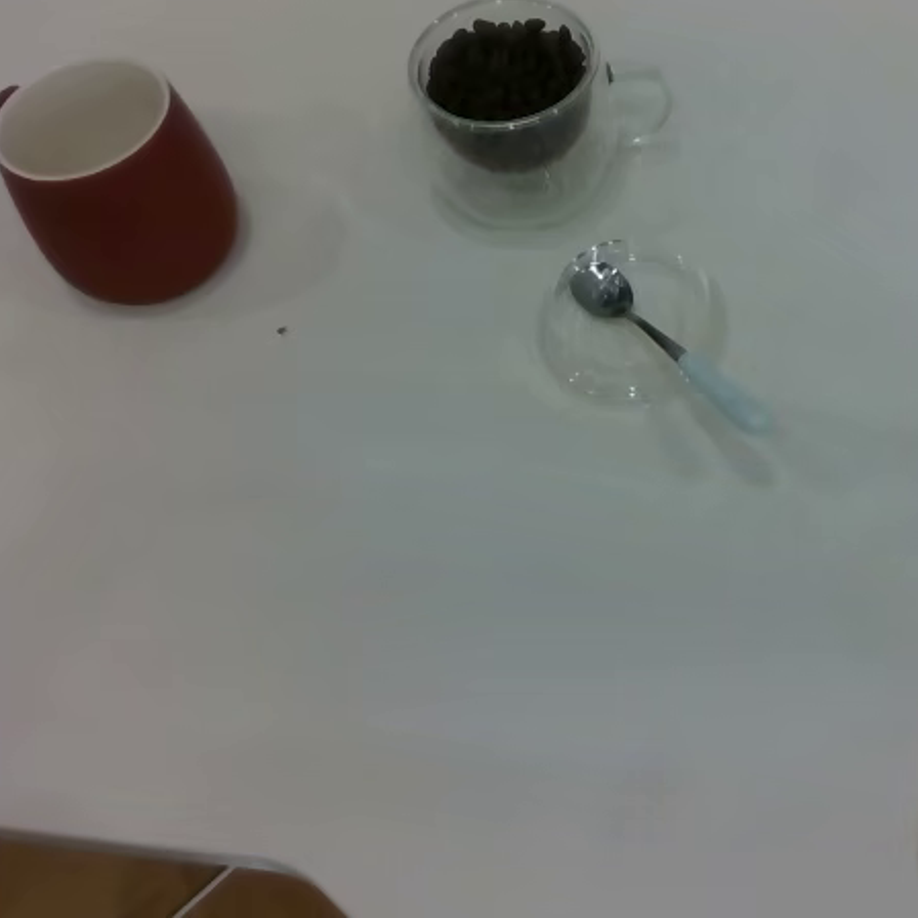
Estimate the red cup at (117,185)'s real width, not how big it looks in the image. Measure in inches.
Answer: 3.6
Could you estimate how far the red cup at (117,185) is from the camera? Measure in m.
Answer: 0.544
